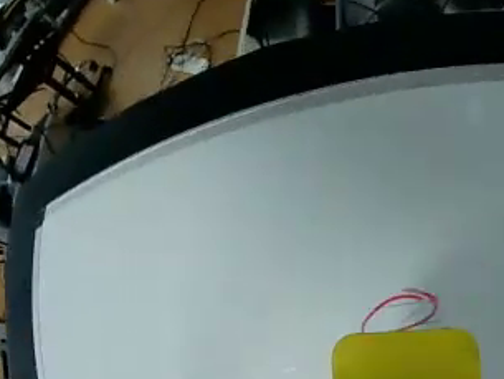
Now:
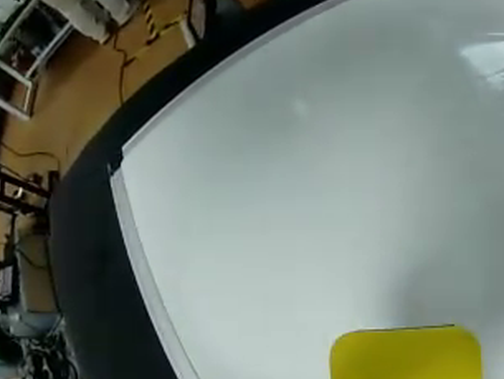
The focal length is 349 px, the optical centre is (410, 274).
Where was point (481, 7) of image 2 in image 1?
[335, 209]
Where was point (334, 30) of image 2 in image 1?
[176, 187]
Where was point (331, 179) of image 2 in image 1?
[121, 367]
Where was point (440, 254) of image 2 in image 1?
out of view
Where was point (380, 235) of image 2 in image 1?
out of view
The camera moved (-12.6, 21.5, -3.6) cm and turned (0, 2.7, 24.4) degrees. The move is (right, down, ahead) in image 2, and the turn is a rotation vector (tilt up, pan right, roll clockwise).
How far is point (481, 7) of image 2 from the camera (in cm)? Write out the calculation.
Match in image 1: (335, 209)
Lens distortion: too large to triangulate
Depth ≈ 23.1 cm
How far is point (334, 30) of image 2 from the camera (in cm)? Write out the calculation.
Match in image 1: (176, 187)
Lens distortion: too large to triangulate
Depth ≈ 23.1 cm
